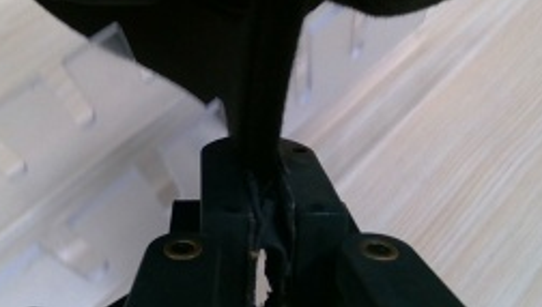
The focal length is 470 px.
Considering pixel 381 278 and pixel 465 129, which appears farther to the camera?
pixel 465 129

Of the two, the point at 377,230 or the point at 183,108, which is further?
the point at 183,108

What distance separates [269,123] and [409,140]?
0.170 m

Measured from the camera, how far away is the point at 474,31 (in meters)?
0.289

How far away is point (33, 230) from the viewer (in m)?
0.219

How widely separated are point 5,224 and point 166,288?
19.5cm

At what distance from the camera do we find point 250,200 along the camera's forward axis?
90 millimetres

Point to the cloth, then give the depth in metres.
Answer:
(265, 91), 0.087 metres

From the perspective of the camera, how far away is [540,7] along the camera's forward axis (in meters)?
0.300

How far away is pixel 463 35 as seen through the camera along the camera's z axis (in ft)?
0.942

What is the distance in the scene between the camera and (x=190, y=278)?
2.59 inches

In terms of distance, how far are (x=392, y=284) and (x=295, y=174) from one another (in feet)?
0.104

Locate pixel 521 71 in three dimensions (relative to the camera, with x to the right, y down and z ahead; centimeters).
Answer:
(13.5, -4.4, 27.1)

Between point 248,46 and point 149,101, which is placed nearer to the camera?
point 248,46

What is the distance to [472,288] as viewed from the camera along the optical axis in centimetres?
20.4

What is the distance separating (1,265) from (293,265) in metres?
0.185

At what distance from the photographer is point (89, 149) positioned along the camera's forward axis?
0.236 m

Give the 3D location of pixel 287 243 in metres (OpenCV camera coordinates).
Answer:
(0.003, 0.016, 0.086)
